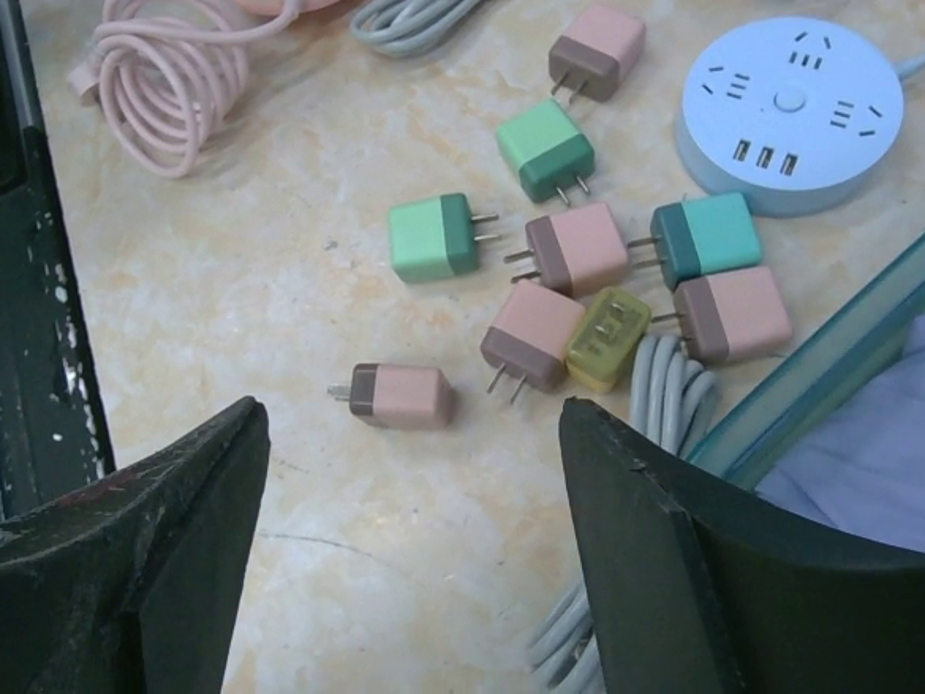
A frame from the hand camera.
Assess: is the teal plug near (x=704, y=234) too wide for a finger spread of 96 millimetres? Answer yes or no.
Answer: no
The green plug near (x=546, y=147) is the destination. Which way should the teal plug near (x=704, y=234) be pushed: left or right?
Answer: left
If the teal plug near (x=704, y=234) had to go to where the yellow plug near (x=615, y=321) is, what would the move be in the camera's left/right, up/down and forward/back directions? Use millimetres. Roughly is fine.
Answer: left: 51 millimetres, then down: 44 millimetres, then back: 24 millimetres
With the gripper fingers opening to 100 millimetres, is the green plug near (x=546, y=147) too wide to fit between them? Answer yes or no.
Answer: no
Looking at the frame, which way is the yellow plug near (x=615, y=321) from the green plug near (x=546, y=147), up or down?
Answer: down
